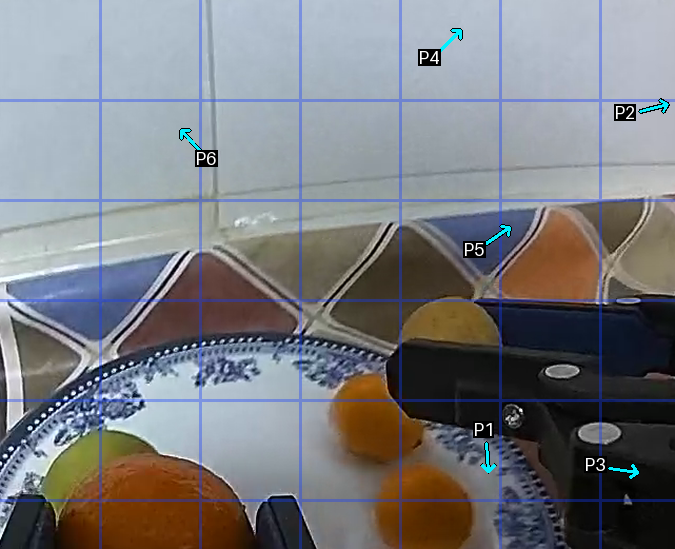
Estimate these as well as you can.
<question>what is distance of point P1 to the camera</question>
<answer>Maybe 245 millimeters.</answer>
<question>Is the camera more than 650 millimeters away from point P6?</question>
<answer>no</answer>
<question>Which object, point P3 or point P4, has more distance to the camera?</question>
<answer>Point P4, it's more distant.</answer>
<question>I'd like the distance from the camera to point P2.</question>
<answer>432 millimeters.</answer>
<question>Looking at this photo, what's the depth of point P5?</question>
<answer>It's roughly 368 millimeters from the lens.</answer>
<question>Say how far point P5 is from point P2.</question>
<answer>Looks like 195 millimeters.</answer>
